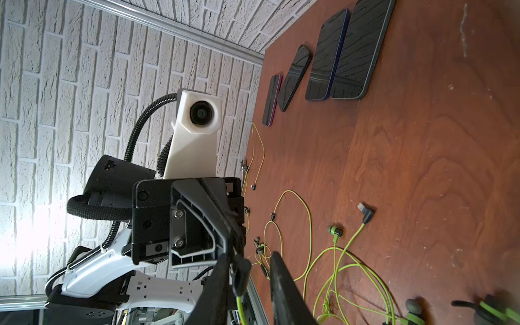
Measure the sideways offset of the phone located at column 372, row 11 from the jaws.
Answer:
7 in to the right
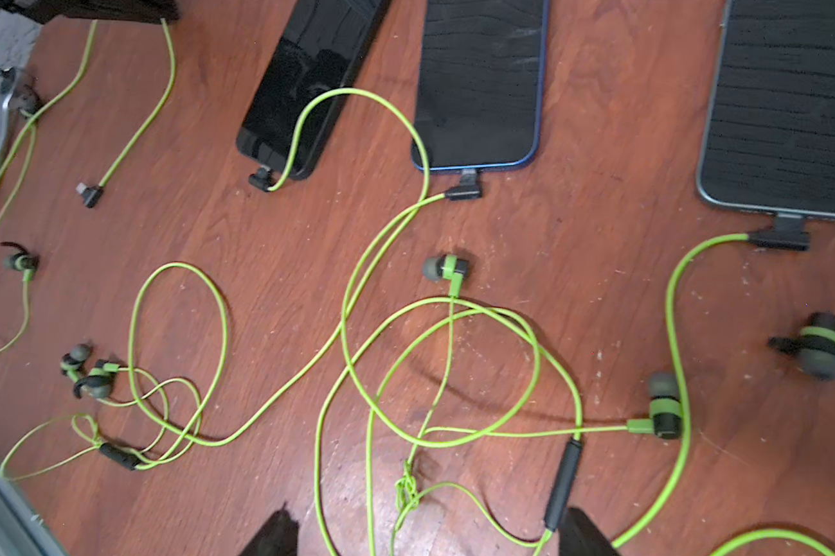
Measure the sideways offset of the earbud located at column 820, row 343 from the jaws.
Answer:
5 in to the right
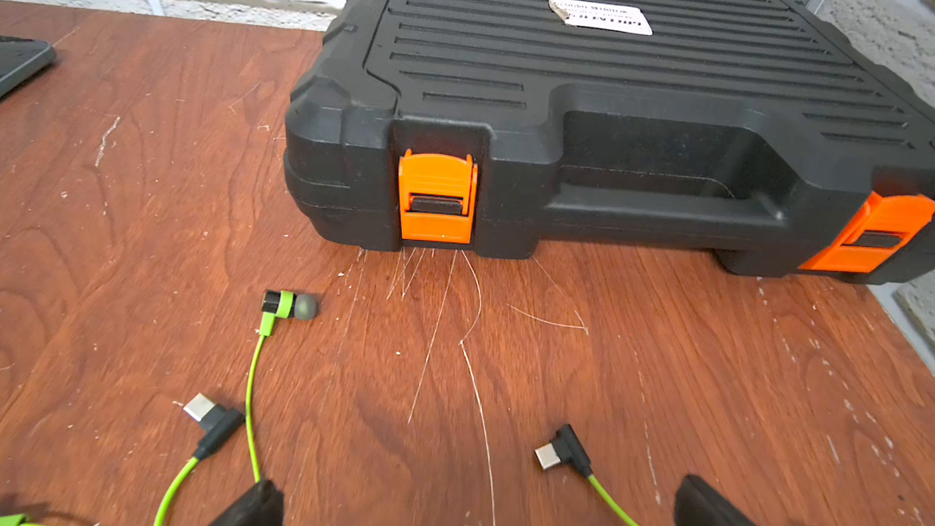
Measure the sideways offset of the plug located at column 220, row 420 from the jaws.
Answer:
4 in to the left
